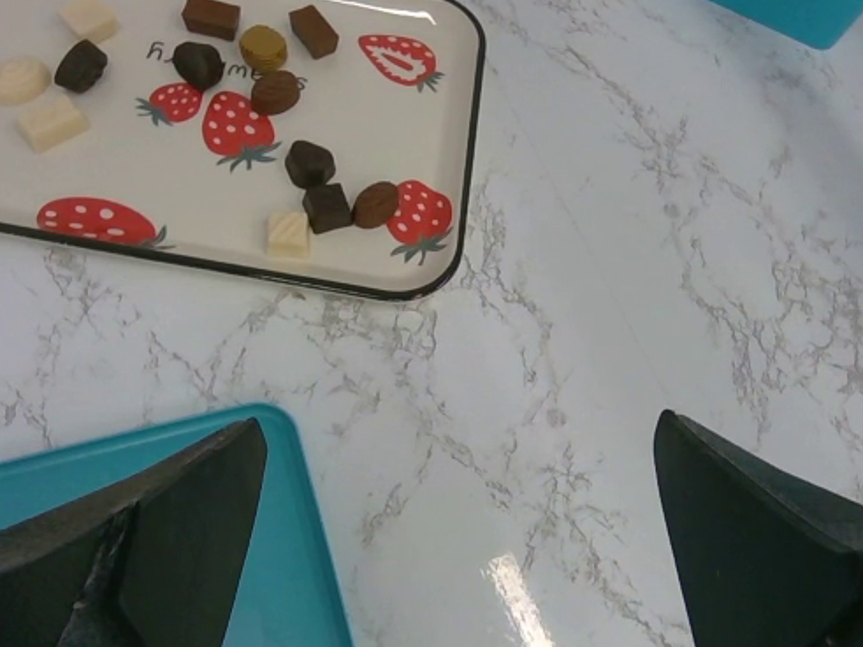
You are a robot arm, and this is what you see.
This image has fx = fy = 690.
How far is the fingertip position from the strawberry-print tray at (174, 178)? Tell me briefly. approx 0.362 m
What lateral offset do the fingertips have to make up to be aligned with the chocolate at (310, 29)? Tell me briefly. 0.106 m left, more or less.
Depth of the chocolate at (310, 29) from the viewer? Tell me briefly. I'd say 0.484 m.
